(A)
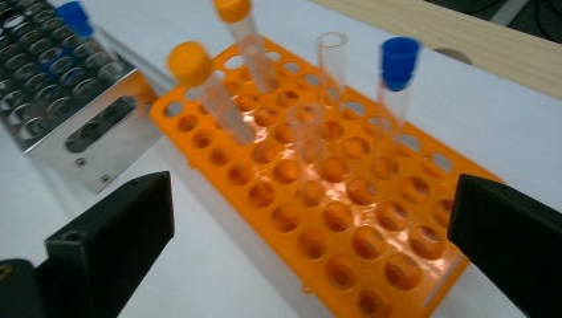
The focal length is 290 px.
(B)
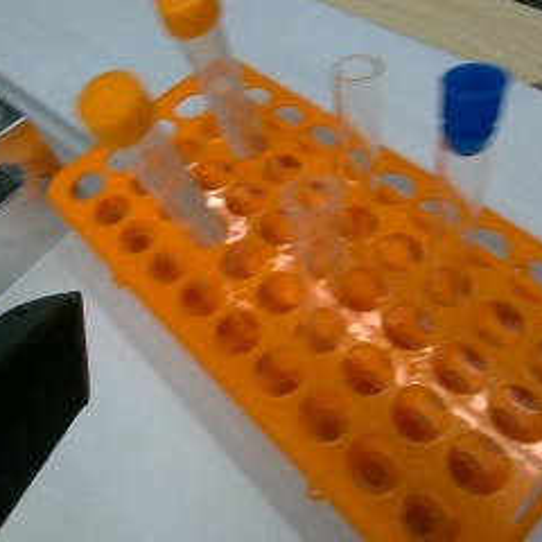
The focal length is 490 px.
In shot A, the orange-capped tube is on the left.
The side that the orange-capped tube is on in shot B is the left.
